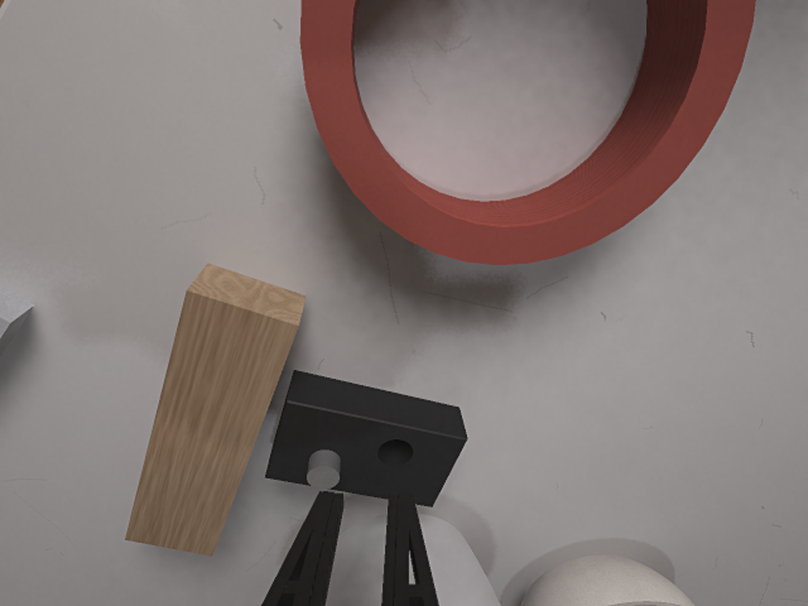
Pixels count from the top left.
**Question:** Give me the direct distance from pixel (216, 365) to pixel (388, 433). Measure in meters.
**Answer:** 0.06 m

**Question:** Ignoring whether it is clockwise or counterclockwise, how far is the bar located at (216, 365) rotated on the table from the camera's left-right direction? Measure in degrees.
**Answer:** 67 deg

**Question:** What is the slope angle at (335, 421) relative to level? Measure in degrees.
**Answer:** 0 deg

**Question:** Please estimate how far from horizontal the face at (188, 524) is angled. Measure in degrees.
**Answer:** 0 deg

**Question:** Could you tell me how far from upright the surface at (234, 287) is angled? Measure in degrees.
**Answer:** 0 deg

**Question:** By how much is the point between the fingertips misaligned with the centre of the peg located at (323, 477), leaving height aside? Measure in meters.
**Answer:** 0.02 m

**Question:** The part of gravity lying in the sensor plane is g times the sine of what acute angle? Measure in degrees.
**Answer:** 28 deg

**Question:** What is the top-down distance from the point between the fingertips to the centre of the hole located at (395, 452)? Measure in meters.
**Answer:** 0.02 m

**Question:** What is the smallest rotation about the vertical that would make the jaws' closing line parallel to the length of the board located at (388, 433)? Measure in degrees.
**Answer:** 18 deg

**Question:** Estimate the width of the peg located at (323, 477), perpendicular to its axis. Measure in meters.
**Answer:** 0.01 m

